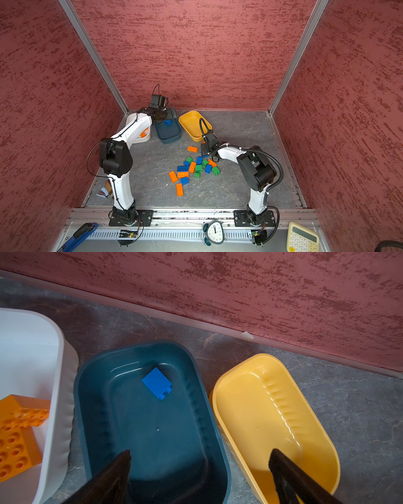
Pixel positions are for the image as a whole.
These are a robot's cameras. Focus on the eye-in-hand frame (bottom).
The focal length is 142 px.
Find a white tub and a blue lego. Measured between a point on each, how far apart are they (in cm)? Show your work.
White tub: pixel (59, 374), depth ≈ 17.3 cm
Blue lego: pixel (156, 382), depth ≈ 23.3 cm
Offset across the image ≈ 10.3 cm
Depth offset = 23.3 - 17.3 = 6.0 cm
Total distance = sqrt(offset across the image^2 + depth offset^2) = sqrt(10.3^2 + 6.0^2) = 11.9 cm
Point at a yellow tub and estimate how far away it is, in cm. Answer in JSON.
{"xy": [251, 418], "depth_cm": 29.1}
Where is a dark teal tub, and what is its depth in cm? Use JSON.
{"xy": [141, 437], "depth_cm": 23.6}
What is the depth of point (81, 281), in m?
0.279
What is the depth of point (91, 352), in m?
0.251
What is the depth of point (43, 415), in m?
0.191
